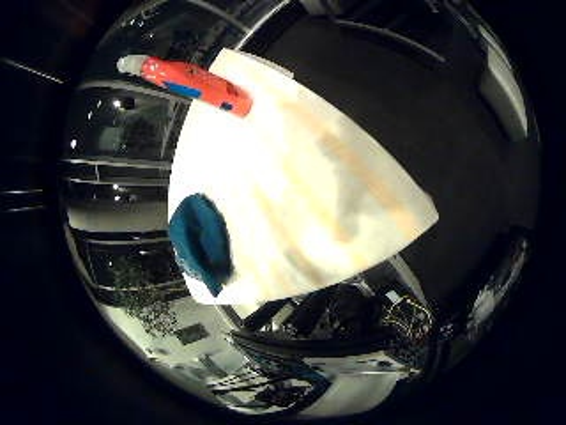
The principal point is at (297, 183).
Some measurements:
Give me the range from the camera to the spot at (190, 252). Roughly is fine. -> 20 cm.
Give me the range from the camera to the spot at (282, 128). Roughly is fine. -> 19 cm.
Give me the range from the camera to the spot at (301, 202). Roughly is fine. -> 17 cm.
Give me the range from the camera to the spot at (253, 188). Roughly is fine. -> 22 cm.
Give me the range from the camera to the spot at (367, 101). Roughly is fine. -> 70 cm.
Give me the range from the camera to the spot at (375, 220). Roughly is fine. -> 12 cm.
